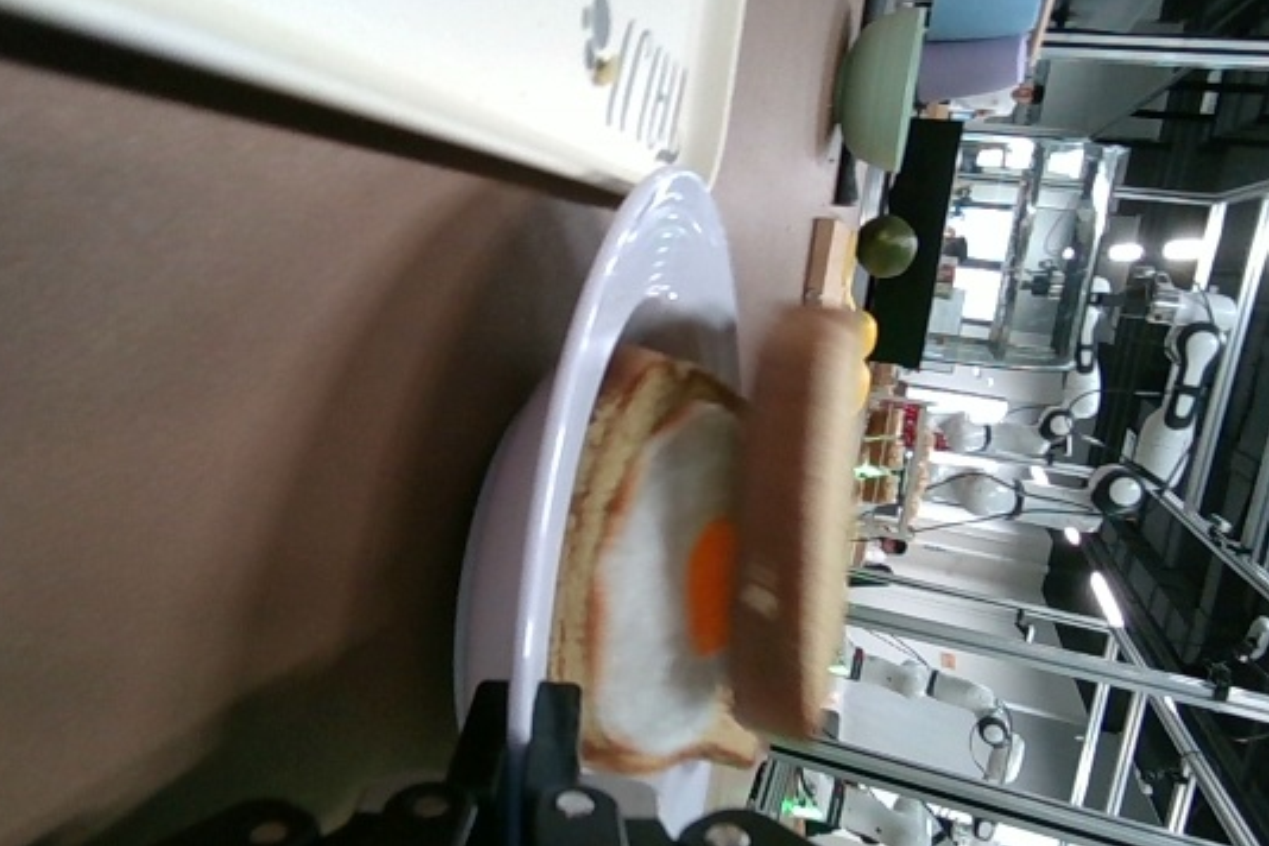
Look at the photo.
**Question:** What's the depth of the bread at (657, 469) in this frame? No need to be exact. Write numbers in words.
**Answer:** eight inches

**Question:** Can you measure the egg at (666, 562) to the bread at (657, 469)? No need to be exact. Write numbers in words.
**Answer:** one inch

**Question:** Along its longest axis, how long is the egg at (666, 562)? No need to be exact. Write numbers in words.
**Answer:** three inches

**Question:** What's the range from the camera to the plate at (657, 291)? No need to be exact. Write numbers in words.
**Answer:** nine inches

